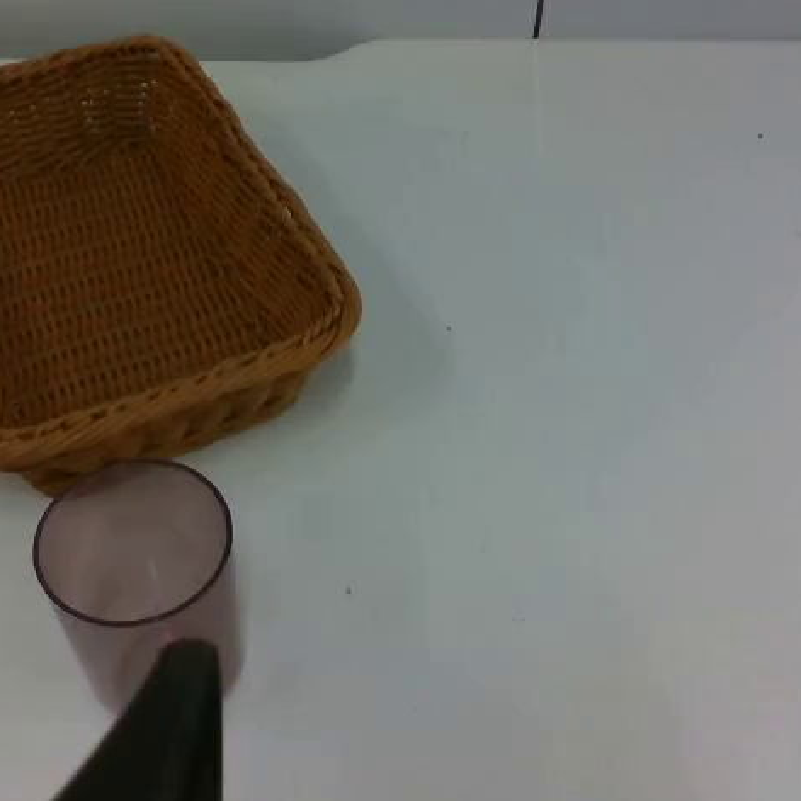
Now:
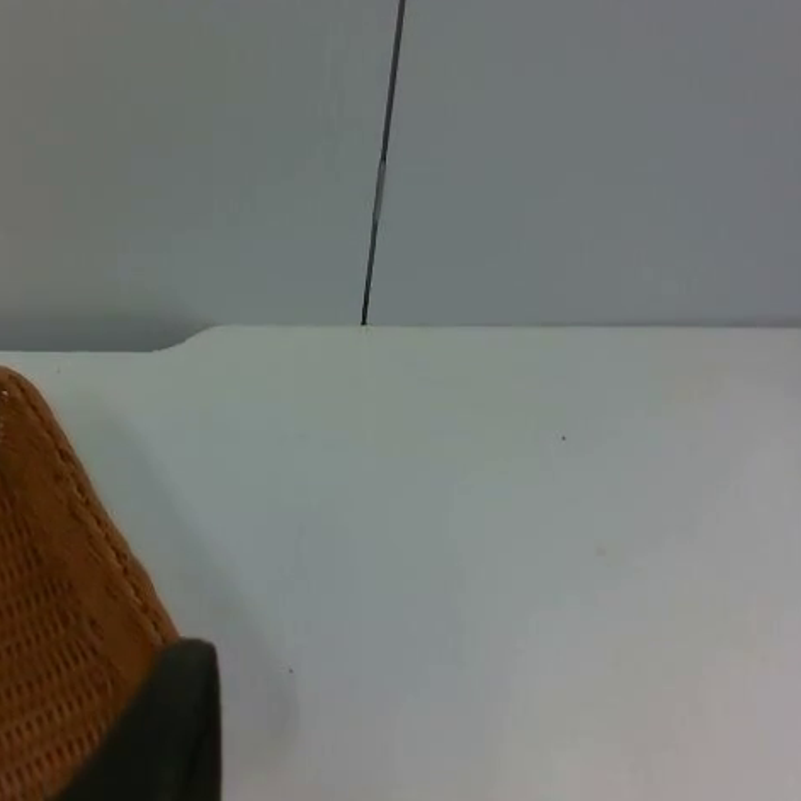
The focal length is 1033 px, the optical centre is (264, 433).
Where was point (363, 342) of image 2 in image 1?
[535, 55]
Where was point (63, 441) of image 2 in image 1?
[217, 91]
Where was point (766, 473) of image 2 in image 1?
out of view
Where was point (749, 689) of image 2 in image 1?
out of view
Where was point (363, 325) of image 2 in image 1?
[534, 39]
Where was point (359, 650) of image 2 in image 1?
[524, 310]
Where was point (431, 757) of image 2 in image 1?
[602, 400]
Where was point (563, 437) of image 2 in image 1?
[759, 134]
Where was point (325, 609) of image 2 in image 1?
[487, 275]
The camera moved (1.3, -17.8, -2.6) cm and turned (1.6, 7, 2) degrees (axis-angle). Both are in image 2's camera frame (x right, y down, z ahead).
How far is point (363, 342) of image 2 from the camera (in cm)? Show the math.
Match in image 1: (535, 55)
Lens distortion: small
Without the rotation = (535, 55) rotated by (-1.6, -7, -2) degrees = (389, 89)
Shift in y = 89 - 342 = -253 px
Pixels from centre = 89 - 433 = -344 px
Depth = (focal length * move down - pixels from centre * move ahead) / shift = (1033 * (-17.8) - (-344) * (-2.6)) / (-253) = (-18387.4 - 894.4) / (-253) = -19281.8 / (-253) = 76.2 cm
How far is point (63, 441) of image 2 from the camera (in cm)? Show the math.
Match in image 1: (217, 91)
Lens distortion: small
Without the rotation = (217, 91) rotated by (-1.6, -7, -2) degrees = (79, 122)
Shift in y = 122 - 441 = -319 px
Pixels from centre = 122 - 433 = -311 px
Depth = (focal length * move down - pixels from centre * move ahead) / shift = (1033 * (-17.8) - (-311) * (-2.6)) / (-319) = (-18387.4 - 808.6) / (-319) = -19196 / (-319) = 60.2 cm
